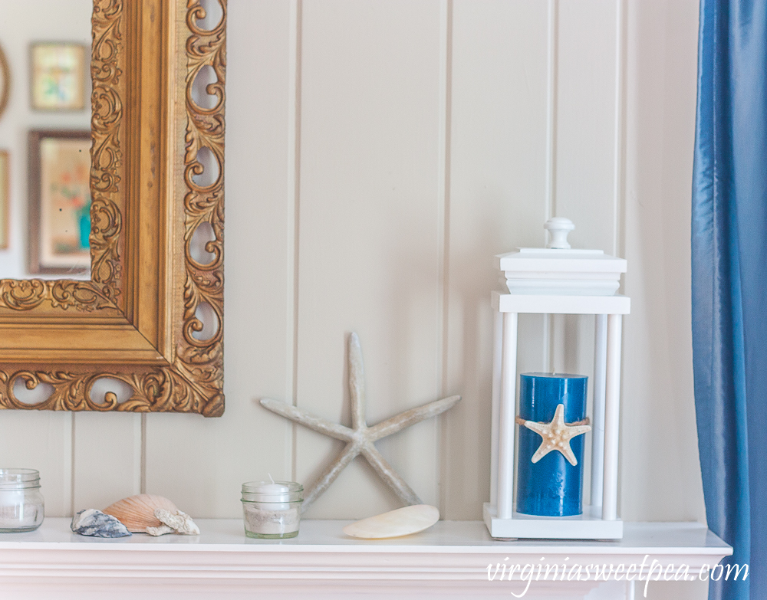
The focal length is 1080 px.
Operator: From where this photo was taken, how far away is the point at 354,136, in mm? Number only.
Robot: 1238
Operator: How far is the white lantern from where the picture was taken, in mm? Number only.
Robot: 1140
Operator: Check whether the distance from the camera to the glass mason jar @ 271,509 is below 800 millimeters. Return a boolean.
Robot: False
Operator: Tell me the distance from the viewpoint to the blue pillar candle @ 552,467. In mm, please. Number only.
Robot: 1138
